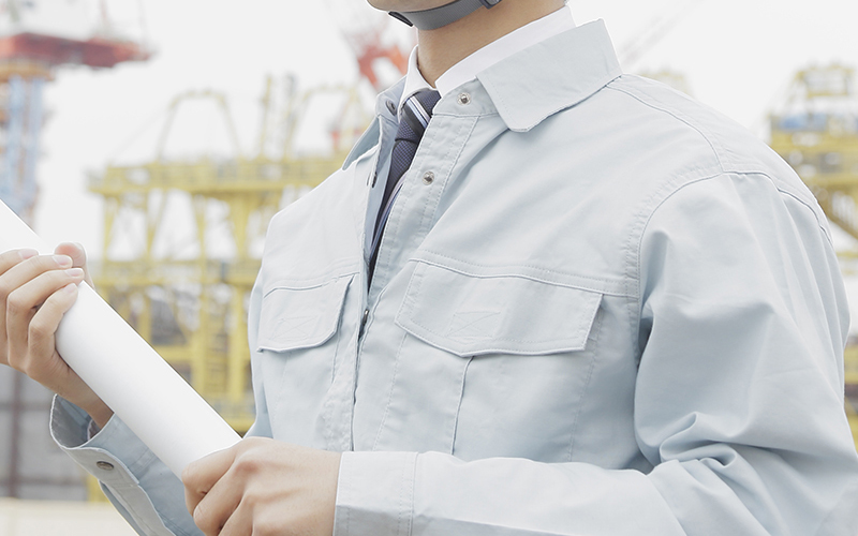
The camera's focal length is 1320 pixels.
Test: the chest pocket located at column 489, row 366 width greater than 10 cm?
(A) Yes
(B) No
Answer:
(A) Yes
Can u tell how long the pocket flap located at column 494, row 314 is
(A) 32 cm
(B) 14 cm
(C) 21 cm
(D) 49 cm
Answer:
(B) 14 cm
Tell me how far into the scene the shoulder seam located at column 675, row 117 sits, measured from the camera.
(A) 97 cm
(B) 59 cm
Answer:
(A) 97 cm
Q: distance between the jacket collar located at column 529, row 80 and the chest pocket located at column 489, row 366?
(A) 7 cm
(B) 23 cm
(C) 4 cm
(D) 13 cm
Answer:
(B) 23 cm
